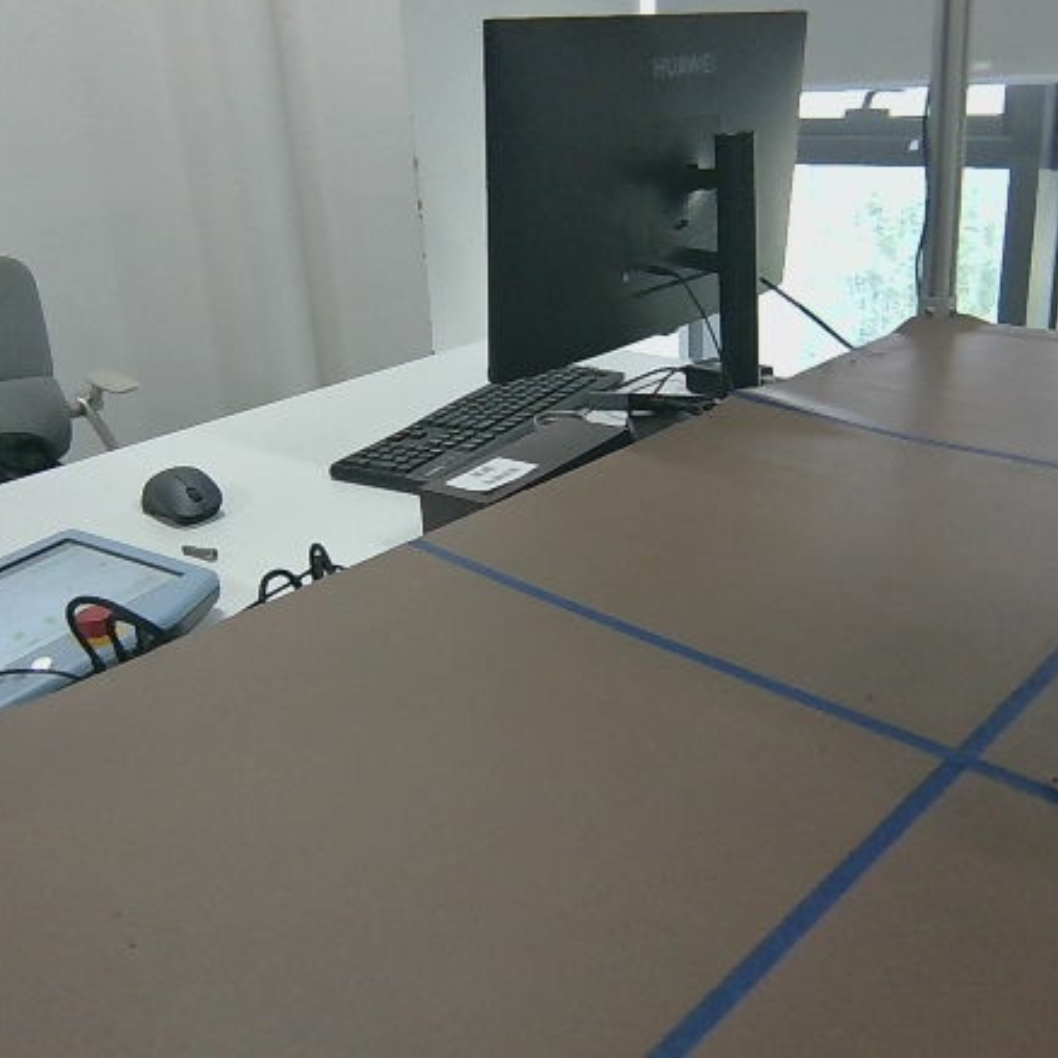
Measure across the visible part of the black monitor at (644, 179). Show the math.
True size ≈ 30.4 cm
Endpoints: (644, 15), (644, 336)
Size in the image = 336 - 15 = 321 px
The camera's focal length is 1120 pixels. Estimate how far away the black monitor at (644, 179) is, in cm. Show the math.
Distance from the camera = focal length · true size / size in the image = 1120 · 30.4 / 321 = 106.1 cm
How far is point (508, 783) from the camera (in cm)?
52.6
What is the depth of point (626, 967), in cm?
41.6
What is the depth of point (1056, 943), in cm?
41.2
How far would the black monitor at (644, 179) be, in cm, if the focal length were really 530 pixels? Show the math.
Distance from the camera = focal length · true size / size in the image = 530 · 30.4 / 321 = 50.2 cm
